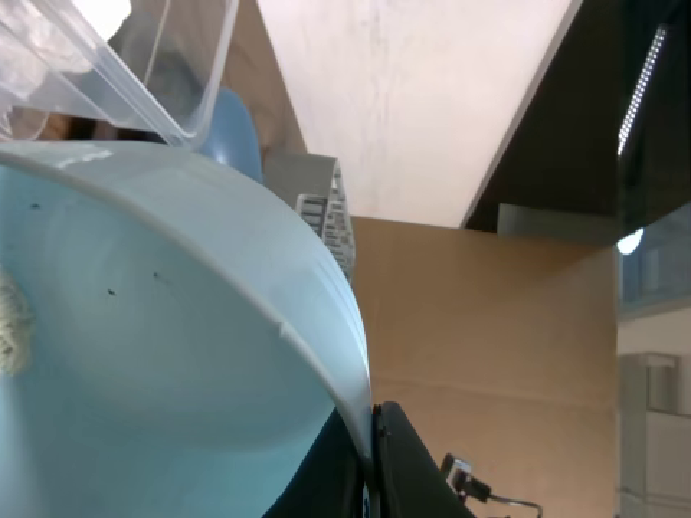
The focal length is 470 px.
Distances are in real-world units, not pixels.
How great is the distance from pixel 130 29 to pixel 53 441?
0.190 m

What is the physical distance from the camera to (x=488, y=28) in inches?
21.52

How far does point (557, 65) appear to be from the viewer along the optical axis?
59.5cm

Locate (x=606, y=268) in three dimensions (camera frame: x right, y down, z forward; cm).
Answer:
(70.2, 2.5, 122.4)

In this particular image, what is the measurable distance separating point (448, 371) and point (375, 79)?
761mm

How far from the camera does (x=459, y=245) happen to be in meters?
1.244

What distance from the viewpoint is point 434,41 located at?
1.904 ft

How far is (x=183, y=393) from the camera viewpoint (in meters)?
0.150

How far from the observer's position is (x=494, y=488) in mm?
1092

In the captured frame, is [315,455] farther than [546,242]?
No

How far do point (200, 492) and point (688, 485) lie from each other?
2.935m

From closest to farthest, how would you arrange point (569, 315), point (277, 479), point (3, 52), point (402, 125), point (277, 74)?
point (277, 479), point (3, 52), point (277, 74), point (402, 125), point (569, 315)

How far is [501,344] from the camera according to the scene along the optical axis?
1.178 meters

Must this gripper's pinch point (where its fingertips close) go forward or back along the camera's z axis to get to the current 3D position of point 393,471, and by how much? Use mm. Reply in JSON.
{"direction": "back", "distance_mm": 31}

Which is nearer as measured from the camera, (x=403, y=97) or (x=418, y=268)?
(x=403, y=97)

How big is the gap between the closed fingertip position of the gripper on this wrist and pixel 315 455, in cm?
2.7

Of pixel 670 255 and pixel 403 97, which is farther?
pixel 670 255

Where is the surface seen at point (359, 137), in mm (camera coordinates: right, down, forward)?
(25, -219, 844)

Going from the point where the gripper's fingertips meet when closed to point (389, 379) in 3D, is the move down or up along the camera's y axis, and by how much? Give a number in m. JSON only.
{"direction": "down", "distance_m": 0.265}

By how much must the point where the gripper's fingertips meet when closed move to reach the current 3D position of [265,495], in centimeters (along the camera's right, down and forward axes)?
(-2.7, 3.9, 4.8)

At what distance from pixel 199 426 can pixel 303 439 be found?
0.037 m

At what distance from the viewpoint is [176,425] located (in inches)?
5.90

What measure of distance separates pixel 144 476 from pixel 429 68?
0.614 m

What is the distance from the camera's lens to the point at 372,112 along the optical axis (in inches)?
29.85

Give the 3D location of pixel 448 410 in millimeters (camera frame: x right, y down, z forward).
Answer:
(254, 373, 1139)

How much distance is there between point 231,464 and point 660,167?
1.707m

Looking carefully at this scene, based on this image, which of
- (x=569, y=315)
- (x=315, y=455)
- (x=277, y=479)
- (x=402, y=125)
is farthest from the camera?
(x=569, y=315)
